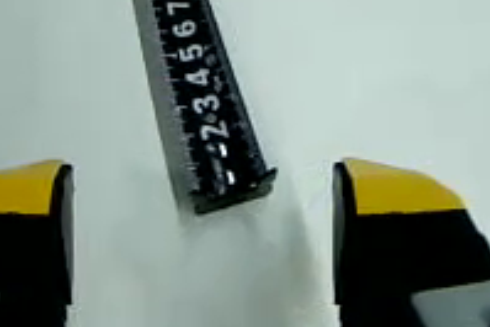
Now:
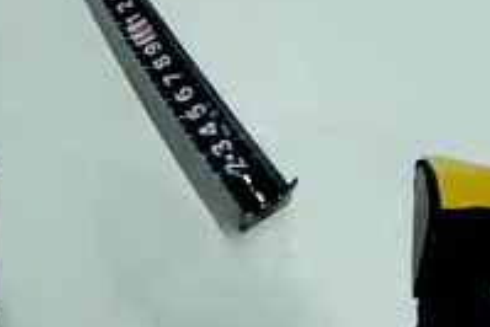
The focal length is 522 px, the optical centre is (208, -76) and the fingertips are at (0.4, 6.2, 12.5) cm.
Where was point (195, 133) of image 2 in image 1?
[181, 79]
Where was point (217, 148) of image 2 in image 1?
[201, 103]
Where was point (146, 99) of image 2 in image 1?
[143, 25]
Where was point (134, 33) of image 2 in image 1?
out of view
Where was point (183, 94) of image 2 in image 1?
[184, 28]
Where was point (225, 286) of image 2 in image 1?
[174, 267]
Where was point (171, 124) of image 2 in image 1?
[158, 62]
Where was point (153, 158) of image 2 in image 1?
[133, 97]
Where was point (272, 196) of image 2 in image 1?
[245, 181]
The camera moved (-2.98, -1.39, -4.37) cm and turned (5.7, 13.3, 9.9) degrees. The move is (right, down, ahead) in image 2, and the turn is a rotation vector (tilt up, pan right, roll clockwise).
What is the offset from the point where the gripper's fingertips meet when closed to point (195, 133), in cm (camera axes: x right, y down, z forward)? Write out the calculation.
In image 1: (181, 79)
Lens distortion: significant, but it mostly cancels in the depth
Corrected for the turn = (181, 79) rotated by (-5.7, -13.3, -9.9) degrees = (87, 157)
Parallax in x = 87 - 195 = -108 px
Pixels from centre = 87 - 208 = -121 px
Depth = (focal length · move right - pixels from centre · move ahead) / parallax = (522 · (-2.98) - (-121) · (-4.37)) / (-108) = (-1555.56 - 528.77) / (-108) = -2084.33 / (-108) = 19.3 cm
Right of the camera ≈ -0.5 cm
Down from the camera ≈ 8.3 cm
Offset = (right, down, depth) - fingertips = (-0.5, 8.3, 19.3) - (0.4, 6.2, 12.5) = (-0.9, 2.1, 6.8) cm
Would the fingertips close on that exact spot? no
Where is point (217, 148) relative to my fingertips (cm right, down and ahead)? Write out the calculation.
In image 1: (201, 103)
Lens distortion: significant, but it mostly cancels in the depth
Corrected for the turn = (201, 103) rotated by (-5.7, -13.3, -9.9) degrees = (113, 178)
Parallax in x = 113 - 217 = -104 px
Pixels from centre = 113 - 208 = -95 px
Depth = (focal length · move right - pixels from centre · move ahead) / parallax = (522 · (-2.98) - (-95) · (-4.37)) / (-104) = (-1555.56 - 415.15) / (-104) = -1970.71 / (-104) = 18.9 cm
Right of the camera ≈ 0.4 cm
Down from the camera ≈ 8.8 cm
Offset = (right, down, depth) - fingertips = (0.4, 8.8, 18.9) - (0.4, 6.2, 12.5) = (0.0, 2.6, 6.4) cm
Would the fingertips close on that exact spot? no
